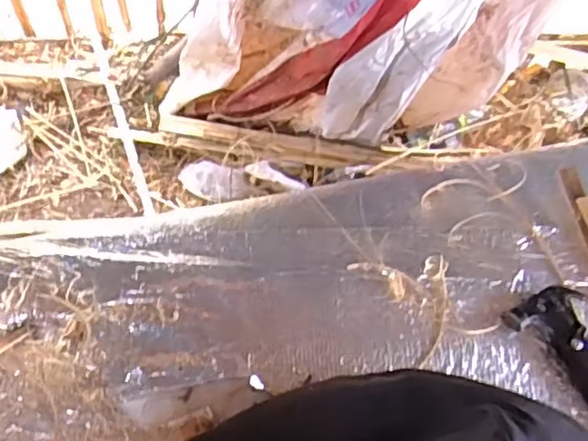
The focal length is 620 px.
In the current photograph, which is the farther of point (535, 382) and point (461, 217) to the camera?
point (461, 217)

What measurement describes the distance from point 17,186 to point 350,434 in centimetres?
106.9

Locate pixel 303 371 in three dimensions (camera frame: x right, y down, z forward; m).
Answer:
(0.007, 0.134, 0.547)

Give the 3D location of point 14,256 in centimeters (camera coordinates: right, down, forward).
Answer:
(-26.7, 3.4, 56.5)

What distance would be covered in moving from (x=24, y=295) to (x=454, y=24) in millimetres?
808

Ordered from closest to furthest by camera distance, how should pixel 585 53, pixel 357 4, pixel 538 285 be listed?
pixel 538 285
pixel 357 4
pixel 585 53

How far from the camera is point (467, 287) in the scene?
608 mm

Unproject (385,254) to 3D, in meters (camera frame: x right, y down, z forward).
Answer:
(0.087, 0.034, 0.616)

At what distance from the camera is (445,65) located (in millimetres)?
1233

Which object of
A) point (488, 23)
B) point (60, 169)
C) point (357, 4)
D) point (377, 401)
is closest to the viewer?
point (377, 401)

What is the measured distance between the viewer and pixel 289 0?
3.503 ft

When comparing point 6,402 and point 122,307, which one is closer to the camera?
point 6,402

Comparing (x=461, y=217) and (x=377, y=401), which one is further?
(x=461, y=217)

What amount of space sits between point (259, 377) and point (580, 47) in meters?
1.339

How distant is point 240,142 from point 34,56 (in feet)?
1.932

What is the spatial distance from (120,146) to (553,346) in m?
0.968

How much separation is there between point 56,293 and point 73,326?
3.6 cm

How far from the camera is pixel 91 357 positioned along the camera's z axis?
528mm

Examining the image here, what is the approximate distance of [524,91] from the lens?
1.473 meters

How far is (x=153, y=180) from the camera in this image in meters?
1.282

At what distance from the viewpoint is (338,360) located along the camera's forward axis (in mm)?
556

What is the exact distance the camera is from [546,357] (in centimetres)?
59.2

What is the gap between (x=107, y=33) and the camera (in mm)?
1438
